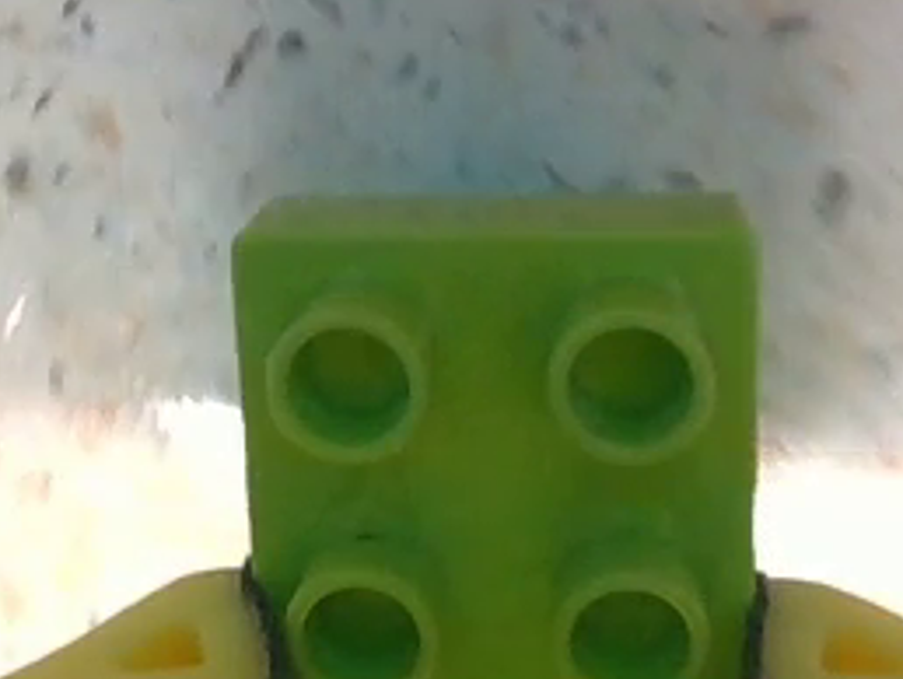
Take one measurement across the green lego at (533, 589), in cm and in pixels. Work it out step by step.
Physical span ≈ 3.0 cm
Edges: (260, 589), (754, 589)
Span in the image = 754 − 260 = 494 px
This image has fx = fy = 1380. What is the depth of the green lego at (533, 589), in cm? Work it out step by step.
Distance from the camera = focal length × physical span ÷ span in the image = 1380 × 3.0 ÷ 494 = 8.4 cm
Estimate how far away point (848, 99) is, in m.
0.107
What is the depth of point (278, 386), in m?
0.079
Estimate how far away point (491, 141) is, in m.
0.109
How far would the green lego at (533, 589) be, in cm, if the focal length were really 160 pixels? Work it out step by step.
Distance from the camera = focal length × physical span ÷ span in the image = 160 × 3.0 ÷ 494 = 1.0 cm
